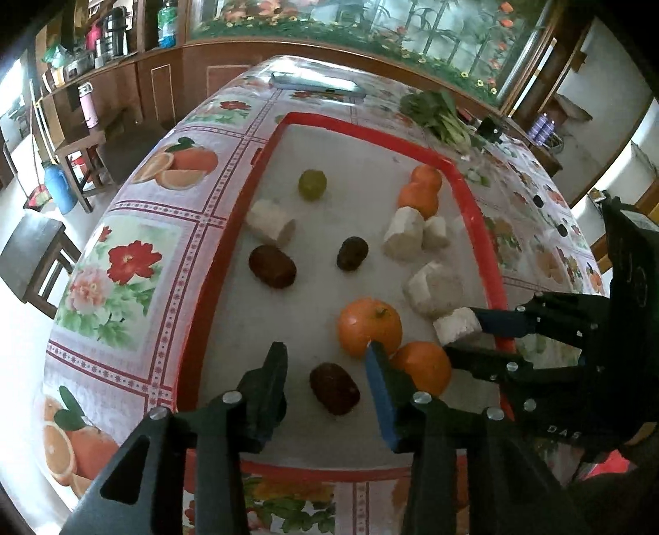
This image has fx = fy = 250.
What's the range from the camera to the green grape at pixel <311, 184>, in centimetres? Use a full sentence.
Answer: Measured from the camera, the green grape at pixel <311, 184> is 18.6 cm away.
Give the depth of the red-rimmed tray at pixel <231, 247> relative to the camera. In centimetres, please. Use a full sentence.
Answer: From the lens, the red-rimmed tray at pixel <231, 247> is about 14.7 cm away.
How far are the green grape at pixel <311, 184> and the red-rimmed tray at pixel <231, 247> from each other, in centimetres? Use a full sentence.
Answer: Between the green grape at pixel <311, 184> and the red-rimmed tray at pixel <231, 247>, the distance is 8.2 cm.
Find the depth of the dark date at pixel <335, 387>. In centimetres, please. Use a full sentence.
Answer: The dark date at pixel <335, 387> is at a depth of 11.7 cm.
